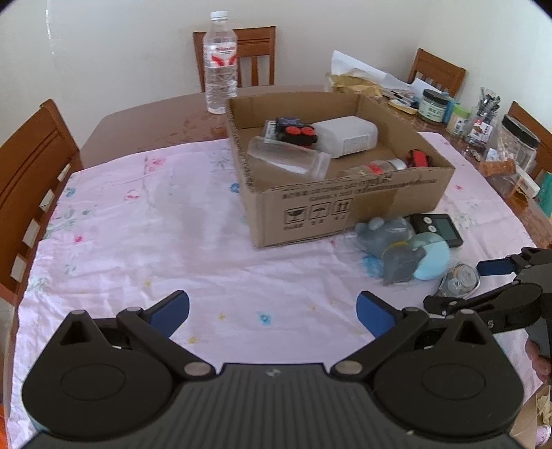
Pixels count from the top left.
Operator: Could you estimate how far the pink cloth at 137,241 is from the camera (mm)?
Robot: 258 millimeters
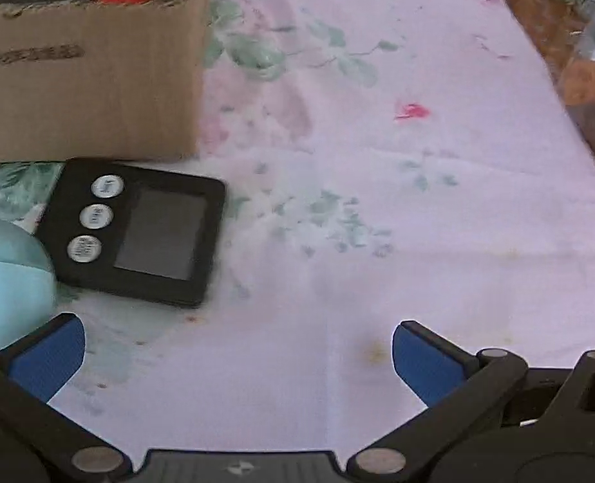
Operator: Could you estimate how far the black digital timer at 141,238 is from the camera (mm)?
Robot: 163 millimeters
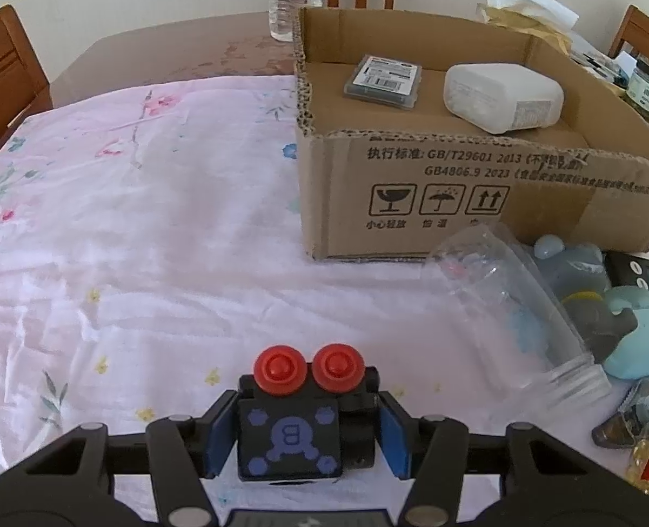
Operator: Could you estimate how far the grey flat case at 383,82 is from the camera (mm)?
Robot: 301 millimeters
